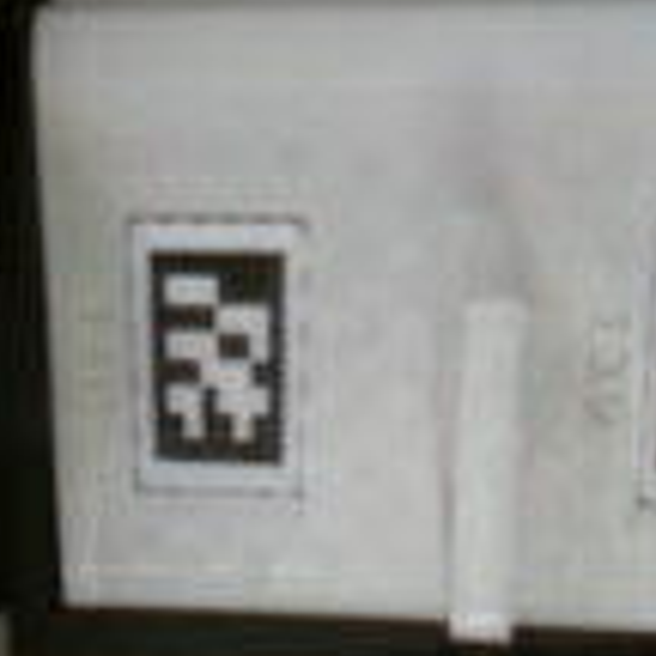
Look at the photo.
**How far is it from the flat panel @ <476, 203> over to the surface at <179, 519> (centimeters)? Round it.**
That's roughly 5 centimeters.

**What is the depth value of the flat panel @ <476, 203> (centimeters)? Round it.**
14 centimeters, roughly.

**Looking at this photo, what's the depth of the surface at <397, 45> (centimeters)? Round it.**
13 centimeters, roughly.

**Please report the distance between the lens and the surface at <446, 367>. Give it in centimeters. Round it.**
Looks like 14 centimeters.

**What's the spatial distance between the surface at <580, 331> and the surface at <397, 45> (centimeters)? Round it.**
Estimated: 3 centimeters.

**Depth to the surface at <555, 27>, please. Give it in centimeters. Round it.**
Estimated at 13 centimeters.

